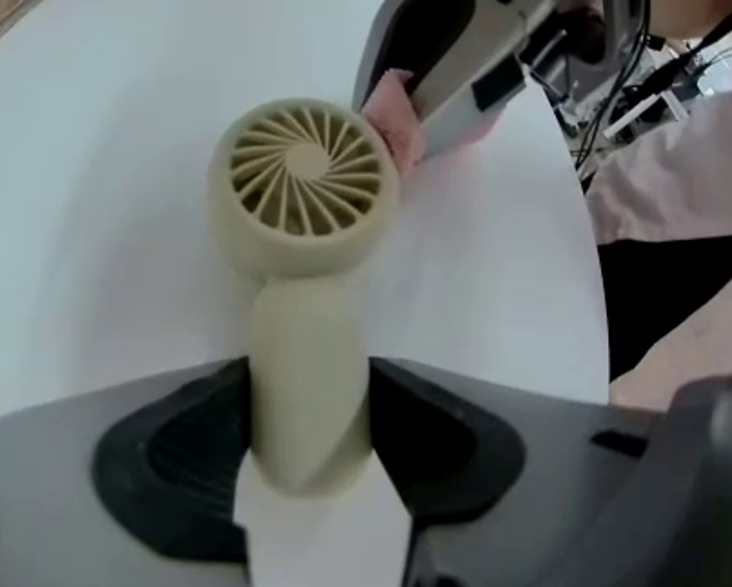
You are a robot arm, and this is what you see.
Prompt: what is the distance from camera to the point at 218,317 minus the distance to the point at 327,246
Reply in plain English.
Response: The depth offset of the point at 218,317 relative to the point at 327,246 is 2.1cm.

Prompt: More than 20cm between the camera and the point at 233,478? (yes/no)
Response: no

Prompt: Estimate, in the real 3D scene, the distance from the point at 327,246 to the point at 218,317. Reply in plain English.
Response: The distance of the point at 327,246 from the point at 218,317 is about 6.0cm.

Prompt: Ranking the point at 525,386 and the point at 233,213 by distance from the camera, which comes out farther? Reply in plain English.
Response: Of the point at 525,386 and the point at 233,213, the more distant from the viewpoint is the point at 525,386.

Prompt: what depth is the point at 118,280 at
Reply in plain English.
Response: The camera is separated from the point at 118,280 by 9.2cm.

